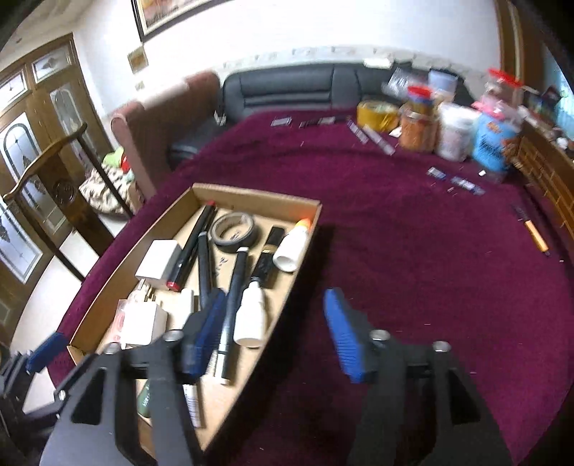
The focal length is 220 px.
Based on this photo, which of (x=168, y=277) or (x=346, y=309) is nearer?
(x=346, y=309)

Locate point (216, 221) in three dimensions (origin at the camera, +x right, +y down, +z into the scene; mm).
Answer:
(-74, -17, 272)

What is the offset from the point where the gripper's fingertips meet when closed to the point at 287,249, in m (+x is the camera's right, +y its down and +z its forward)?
(0.011, -0.023, 0.085)

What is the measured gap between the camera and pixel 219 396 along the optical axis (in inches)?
5.81

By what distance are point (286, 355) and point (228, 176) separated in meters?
0.30

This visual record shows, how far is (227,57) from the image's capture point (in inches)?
50.97

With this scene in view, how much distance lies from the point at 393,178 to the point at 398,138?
173 mm

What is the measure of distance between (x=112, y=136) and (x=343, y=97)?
9.621 feet

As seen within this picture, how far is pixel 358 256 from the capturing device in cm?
22.7

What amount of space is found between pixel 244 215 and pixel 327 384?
207mm

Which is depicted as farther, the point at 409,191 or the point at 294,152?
the point at 294,152

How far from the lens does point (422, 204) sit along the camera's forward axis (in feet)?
0.85

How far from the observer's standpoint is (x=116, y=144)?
91.30 inches

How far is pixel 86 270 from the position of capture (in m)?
1.34

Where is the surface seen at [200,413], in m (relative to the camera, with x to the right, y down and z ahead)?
(-0.065, 0.153, 0.136)

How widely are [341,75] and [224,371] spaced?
1461 millimetres

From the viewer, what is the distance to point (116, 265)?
0.27 meters

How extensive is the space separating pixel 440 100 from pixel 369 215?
0.36 meters

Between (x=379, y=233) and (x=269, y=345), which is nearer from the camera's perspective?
(x=269, y=345)

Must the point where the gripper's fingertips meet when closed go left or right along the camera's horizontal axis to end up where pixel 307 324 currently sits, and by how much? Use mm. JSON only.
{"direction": "right", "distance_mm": 29}

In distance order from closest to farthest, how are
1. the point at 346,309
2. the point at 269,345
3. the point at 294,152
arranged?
1. the point at 346,309
2. the point at 269,345
3. the point at 294,152

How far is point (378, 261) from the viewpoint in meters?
0.22

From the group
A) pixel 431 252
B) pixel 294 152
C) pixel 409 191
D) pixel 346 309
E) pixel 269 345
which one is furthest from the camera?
pixel 294 152

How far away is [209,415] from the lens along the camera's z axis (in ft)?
0.44

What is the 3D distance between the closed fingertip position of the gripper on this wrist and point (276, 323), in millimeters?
45

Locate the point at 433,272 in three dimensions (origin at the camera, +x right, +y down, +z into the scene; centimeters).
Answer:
(17.2, 4.0, 19.2)

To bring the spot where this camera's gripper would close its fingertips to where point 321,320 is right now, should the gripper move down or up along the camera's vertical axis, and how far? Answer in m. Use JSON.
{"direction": "down", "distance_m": 0.040}
